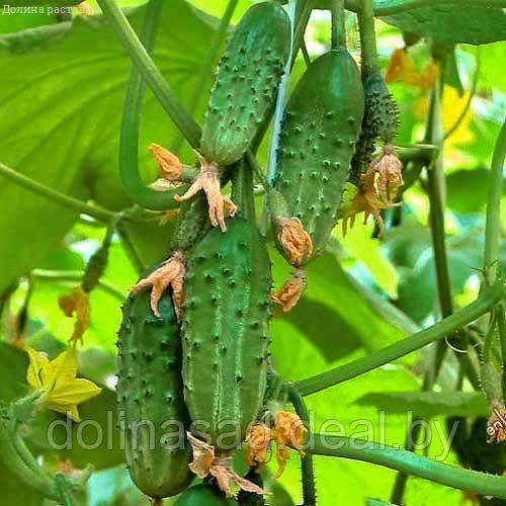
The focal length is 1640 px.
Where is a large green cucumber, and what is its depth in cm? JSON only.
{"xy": [227, 333], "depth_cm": 65.6}
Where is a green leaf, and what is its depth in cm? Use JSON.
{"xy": [428, 403], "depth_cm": 86.5}
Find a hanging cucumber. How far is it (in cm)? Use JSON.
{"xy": [153, 397], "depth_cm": 66.3}
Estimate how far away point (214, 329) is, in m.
0.655
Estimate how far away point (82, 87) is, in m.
0.984
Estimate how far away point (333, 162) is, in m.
0.685
